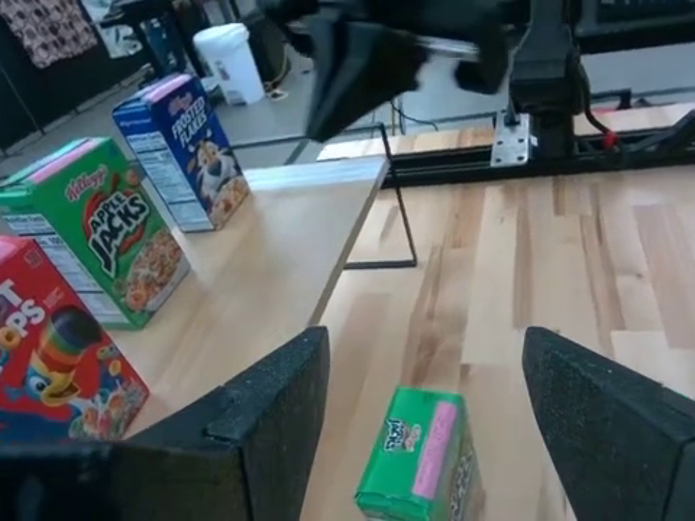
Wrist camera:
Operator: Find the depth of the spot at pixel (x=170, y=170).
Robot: about 0.40 meters
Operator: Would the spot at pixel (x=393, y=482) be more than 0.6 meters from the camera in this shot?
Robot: no
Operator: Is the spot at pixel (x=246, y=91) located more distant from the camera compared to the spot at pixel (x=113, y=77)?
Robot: no
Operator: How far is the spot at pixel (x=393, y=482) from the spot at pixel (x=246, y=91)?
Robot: about 4.15 meters
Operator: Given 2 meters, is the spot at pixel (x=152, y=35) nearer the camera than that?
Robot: no
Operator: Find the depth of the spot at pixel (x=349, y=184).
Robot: about 0.44 meters
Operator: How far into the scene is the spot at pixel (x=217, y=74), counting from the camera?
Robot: about 3.97 meters
